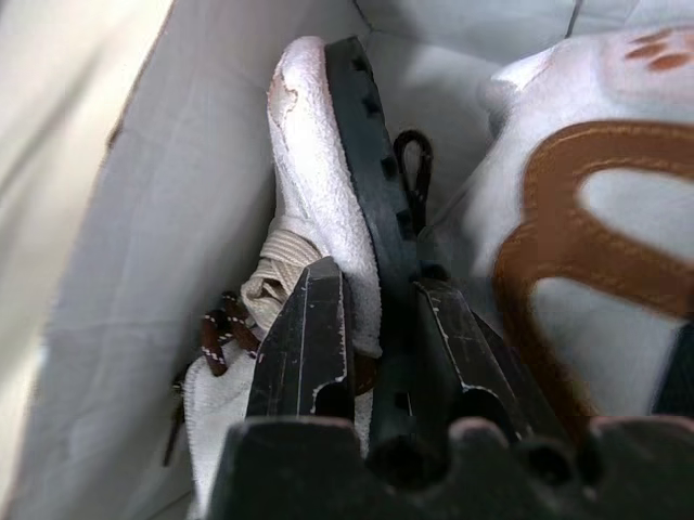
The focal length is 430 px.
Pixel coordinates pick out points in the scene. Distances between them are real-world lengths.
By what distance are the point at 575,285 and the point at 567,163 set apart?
0.087 feet

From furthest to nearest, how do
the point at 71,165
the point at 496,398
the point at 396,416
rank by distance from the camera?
the point at 71,165, the point at 396,416, the point at 496,398

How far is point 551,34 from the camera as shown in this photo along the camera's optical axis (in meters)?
0.120

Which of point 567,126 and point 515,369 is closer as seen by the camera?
point 515,369

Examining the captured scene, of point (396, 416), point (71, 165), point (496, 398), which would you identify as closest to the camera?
point (496, 398)

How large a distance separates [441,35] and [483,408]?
128 mm

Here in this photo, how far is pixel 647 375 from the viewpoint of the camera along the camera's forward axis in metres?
0.079

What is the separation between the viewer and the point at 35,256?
0.211 metres

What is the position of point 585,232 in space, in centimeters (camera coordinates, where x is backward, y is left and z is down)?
(-8.6, -5.0, -0.5)

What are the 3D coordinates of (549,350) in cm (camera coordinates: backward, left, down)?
(-9.1, -4.4, 2.0)

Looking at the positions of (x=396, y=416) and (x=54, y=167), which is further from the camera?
(x=54, y=167)

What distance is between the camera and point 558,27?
0.116m

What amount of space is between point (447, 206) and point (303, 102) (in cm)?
5.4

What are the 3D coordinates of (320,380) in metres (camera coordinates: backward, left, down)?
(-0.062, 0.003, 0.018)

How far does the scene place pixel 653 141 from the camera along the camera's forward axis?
8.5cm

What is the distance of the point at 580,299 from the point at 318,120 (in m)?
0.069

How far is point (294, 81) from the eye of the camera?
0.326ft

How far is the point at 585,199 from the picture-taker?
8.8 centimetres

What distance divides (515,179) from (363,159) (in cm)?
3.6

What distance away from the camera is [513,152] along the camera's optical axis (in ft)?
0.339

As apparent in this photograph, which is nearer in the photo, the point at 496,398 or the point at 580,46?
the point at 496,398

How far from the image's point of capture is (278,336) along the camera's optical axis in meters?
0.072

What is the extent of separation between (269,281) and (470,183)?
0.062 metres
